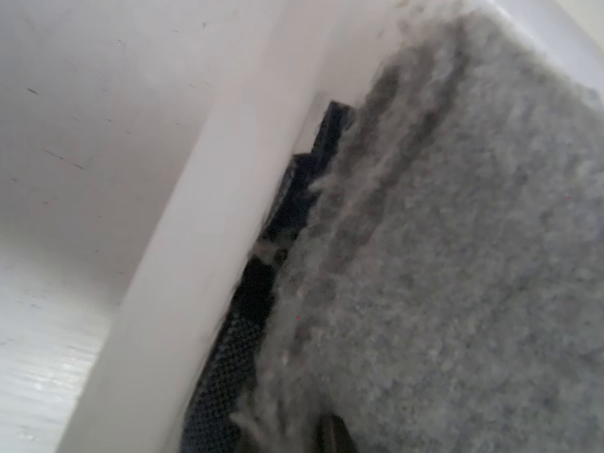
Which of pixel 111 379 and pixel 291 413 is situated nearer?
pixel 291 413

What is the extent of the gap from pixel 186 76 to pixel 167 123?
0.87 inches

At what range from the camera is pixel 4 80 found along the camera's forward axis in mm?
133

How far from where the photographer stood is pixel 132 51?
0.148m

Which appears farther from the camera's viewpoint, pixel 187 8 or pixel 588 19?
pixel 588 19

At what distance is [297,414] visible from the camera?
106 millimetres

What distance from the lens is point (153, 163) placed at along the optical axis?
0.152 m

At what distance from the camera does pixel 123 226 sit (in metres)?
0.148

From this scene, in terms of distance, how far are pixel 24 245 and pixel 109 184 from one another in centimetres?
4.0

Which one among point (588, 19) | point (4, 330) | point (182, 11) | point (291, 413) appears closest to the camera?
point (291, 413)

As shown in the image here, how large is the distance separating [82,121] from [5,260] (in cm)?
6.1

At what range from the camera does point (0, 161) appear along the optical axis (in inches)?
5.22

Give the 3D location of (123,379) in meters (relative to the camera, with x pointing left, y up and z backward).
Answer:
(0.081, -0.065, -0.149)

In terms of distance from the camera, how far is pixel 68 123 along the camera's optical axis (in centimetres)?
14.0

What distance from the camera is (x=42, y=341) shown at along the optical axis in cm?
13.8

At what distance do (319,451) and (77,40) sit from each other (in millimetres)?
168

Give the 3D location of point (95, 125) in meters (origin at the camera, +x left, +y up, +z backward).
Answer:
(0.087, 0.040, -0.144)

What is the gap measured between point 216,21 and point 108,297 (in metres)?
0.127

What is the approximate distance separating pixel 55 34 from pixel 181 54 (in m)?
0.048

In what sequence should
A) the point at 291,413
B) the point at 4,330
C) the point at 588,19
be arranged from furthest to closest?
the point at 588,19, the point at 4,330, the point at 291,413

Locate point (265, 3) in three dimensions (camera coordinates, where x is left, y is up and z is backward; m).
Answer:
(0.018, 0.101, -0.167)

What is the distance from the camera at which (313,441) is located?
84 millimetres
